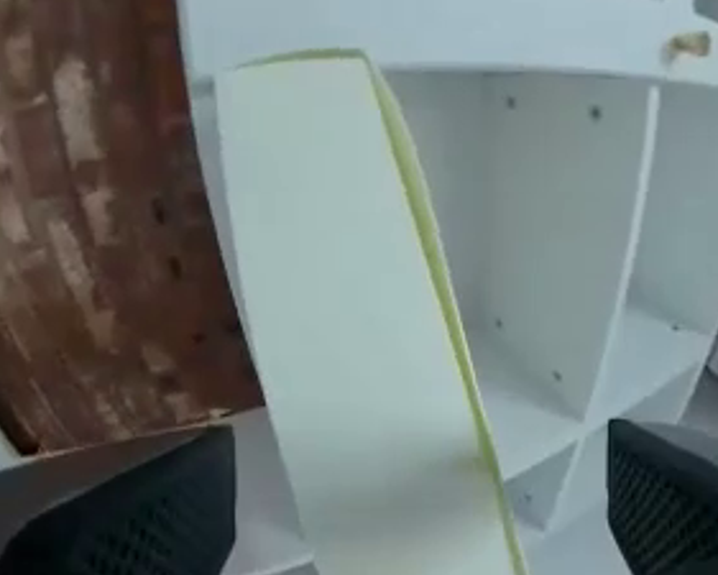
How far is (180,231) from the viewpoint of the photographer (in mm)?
489

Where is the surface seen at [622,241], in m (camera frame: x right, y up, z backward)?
(0.241, 0.038, -0.303)

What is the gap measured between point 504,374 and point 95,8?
686 mm

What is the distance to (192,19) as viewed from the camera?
0.13 m

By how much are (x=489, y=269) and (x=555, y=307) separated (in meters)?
0.14

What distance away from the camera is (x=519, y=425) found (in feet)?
1.43

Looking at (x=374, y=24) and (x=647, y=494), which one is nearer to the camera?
(x=647, y=494)

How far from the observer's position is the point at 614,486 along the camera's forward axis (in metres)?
0.07

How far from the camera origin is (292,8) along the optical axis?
13.8cm

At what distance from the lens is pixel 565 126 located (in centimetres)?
32.8

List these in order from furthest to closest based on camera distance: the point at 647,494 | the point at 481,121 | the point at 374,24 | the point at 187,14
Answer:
the point at 481,121 → the point at 374,24 → the point at 187,14 → the point at 647,494

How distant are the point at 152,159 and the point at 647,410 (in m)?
0.93

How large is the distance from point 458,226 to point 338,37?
404 mm

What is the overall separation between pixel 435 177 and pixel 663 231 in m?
0.41

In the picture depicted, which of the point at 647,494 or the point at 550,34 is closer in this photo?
the point at 647,494

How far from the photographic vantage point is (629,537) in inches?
2.64

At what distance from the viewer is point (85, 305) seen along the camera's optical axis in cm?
49.7

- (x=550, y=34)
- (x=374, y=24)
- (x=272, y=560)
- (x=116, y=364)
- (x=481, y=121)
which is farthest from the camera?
(x=116, y=364)

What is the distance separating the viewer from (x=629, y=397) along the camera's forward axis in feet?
1.46

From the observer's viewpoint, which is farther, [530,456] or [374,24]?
[530,456]

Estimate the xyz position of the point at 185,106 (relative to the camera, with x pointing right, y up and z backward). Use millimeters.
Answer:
(-213, 208, -420)

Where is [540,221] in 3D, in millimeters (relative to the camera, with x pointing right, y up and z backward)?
(207, 74, -407)

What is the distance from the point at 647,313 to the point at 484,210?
0.37 metres
